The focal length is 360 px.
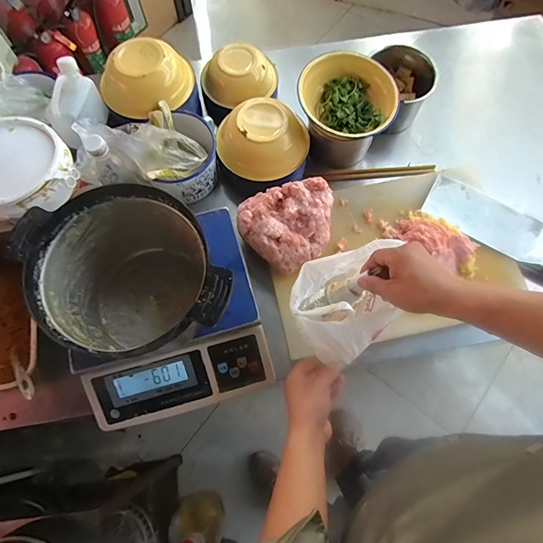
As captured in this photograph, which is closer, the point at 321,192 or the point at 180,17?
the point at 321,192

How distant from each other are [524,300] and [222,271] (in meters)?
0.33

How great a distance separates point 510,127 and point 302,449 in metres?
0.85

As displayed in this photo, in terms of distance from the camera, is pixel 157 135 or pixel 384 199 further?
pixel 384 199

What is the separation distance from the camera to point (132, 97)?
74.7 cm

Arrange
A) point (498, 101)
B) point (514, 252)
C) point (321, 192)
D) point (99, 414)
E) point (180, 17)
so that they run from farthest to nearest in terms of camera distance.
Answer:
point (180, 17)
point (498, 101)
point (514, 252)
point (321, 192)
point (99, 414)

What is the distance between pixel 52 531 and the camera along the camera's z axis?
0.55 m

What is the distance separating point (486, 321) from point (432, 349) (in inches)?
11.10

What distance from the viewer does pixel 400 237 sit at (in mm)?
716

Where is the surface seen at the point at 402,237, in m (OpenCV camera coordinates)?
(0.256, -0.066, 0.713)

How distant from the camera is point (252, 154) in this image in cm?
72.6

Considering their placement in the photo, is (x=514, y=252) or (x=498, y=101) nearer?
(x=514, y=252)

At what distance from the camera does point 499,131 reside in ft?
2.73

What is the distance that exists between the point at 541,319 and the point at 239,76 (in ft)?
2.40

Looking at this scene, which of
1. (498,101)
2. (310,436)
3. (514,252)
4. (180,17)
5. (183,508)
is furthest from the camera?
(180,17)

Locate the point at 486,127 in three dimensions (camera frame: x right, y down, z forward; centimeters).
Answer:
(48.8, -32.7, 84.2)

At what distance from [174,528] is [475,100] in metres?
1.38

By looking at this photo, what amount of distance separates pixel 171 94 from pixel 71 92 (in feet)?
0.64

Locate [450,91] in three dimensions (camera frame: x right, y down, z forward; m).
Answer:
(0.412, -0.414, 0.857)

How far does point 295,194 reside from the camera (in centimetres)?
66.8

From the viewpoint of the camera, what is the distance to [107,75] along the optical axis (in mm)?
737

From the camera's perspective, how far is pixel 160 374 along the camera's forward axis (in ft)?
1.93

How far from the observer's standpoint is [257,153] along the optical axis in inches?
28.63
